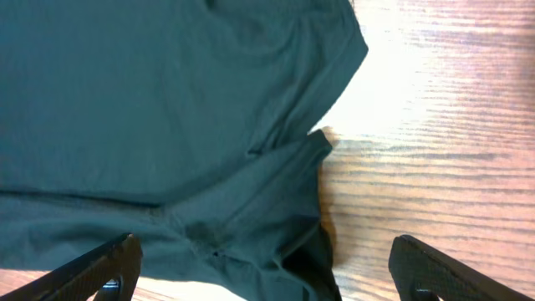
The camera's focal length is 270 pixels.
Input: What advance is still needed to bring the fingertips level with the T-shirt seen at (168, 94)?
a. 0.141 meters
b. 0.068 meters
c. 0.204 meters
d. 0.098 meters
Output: c.
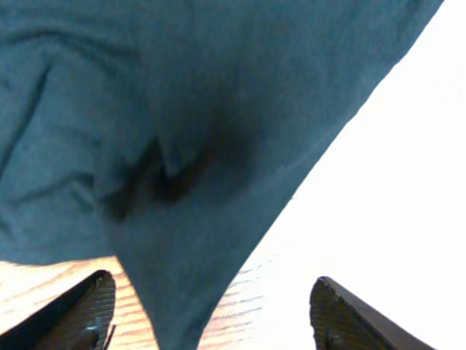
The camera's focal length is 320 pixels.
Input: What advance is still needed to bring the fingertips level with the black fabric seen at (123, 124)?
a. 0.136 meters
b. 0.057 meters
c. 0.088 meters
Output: c.
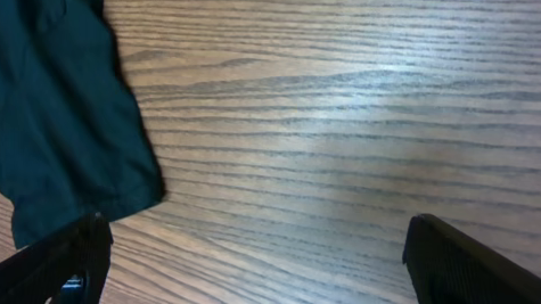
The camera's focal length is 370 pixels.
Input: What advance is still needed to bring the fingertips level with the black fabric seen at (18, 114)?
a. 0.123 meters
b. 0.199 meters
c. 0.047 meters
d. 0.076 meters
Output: b.
